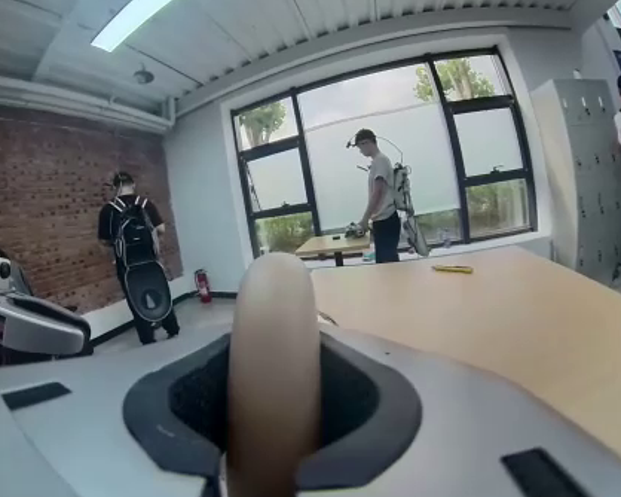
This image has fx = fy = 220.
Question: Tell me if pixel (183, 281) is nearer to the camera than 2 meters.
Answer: No.

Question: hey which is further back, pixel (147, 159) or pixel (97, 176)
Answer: Pixel (147, 159).

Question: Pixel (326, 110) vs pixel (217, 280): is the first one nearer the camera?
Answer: Yes.

